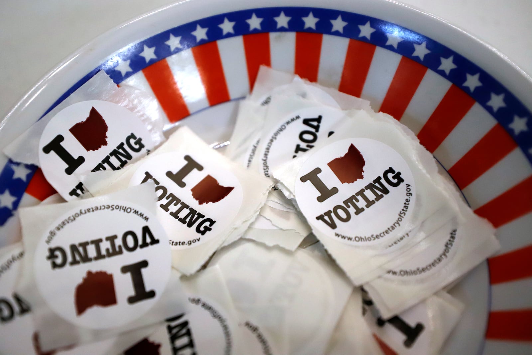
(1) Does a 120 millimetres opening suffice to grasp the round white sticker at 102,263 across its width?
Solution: yes
